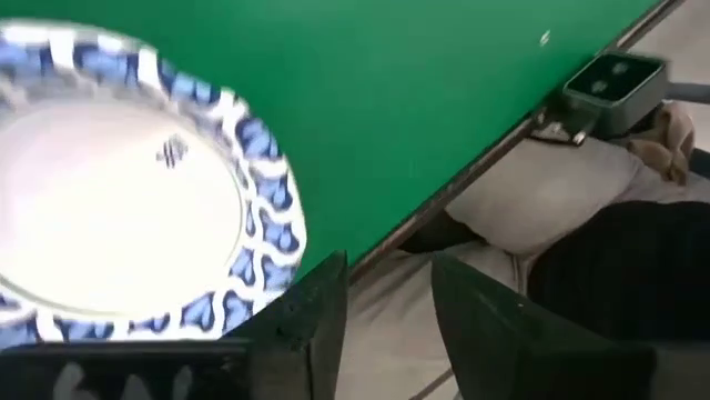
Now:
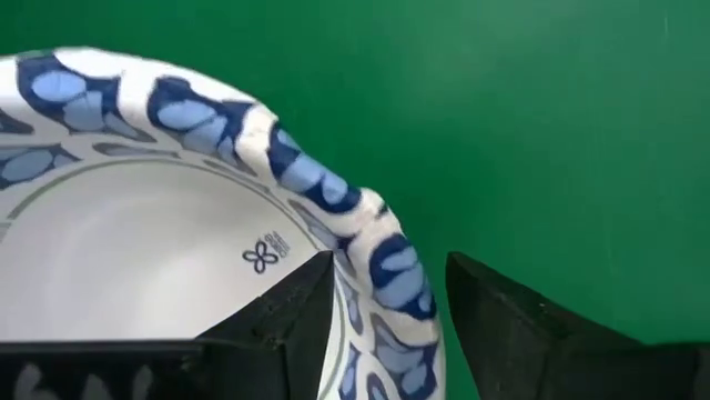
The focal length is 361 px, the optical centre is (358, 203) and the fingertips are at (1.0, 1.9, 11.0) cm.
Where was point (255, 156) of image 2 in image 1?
[151, 83]
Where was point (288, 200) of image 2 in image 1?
[177, 109]
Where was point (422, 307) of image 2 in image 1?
[271, 153]
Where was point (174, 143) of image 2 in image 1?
[92, 85]
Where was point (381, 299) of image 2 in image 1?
[251, 156]
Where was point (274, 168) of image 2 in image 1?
[165, 88]
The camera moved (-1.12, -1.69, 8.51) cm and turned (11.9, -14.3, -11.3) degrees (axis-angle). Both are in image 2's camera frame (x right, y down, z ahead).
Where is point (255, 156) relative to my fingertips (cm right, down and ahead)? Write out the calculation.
In image 1: (151, 83)
Lens distortion: small, but there's too little parallax to triangulate reliably
Depth by eye: about 9.1 cm
Right of the camera = (x - centre x) * depth / focal length = (255 - 358) * 9.1 / 361 = -2.6 cm
Down from the camera = (y - centre y) * depth / focal length = (156 - 203) * 9.1 / 361 = -1.2 cm
From the fingertips = (right, down, depth) - fingertips = (-2.6, -1.2, 9.1) - (1.0, 1.9, 11.0) = (-3.6, -3.1, -1.9) cm
Would closing now pinch that exact spot? no
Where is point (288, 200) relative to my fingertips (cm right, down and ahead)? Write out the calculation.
In image 1: (177, 109)
Lens distortion: small
Without the rotation = (177, 109) rotated by (-11.9, 14.3, 11.3) degrees = (295, 169)
Disparity in y = 169 - 200 = -31 px
Pixels from centre = 169 - 203 = -34 px
Depth = (focal length * move down - pixels from centre * move ahead) / disparity = (361 * (-1.69) - (-34) * 8.51) / (-31) = (-610.09 - (-289.34)) / (-31) = -320.75 / (-31) = 10.3 cm
Right of the camera = (x - centre x) * depth / focal length = (288 - 358) * 10.3 / 361 = -2.0 cm
Down from the camera = (y - centre y) * depth / focal length = (200 - 203) * 10.3 / 361 = -0.1 cm
From the fingertips = (right, down, depth) - fingertips = (-2.0, -0.1, 10.3) - (1.0, 1.9, 11.0) = (-3.0, -2.0, -0.7) cm
Would closing now pinch that exact spot? no
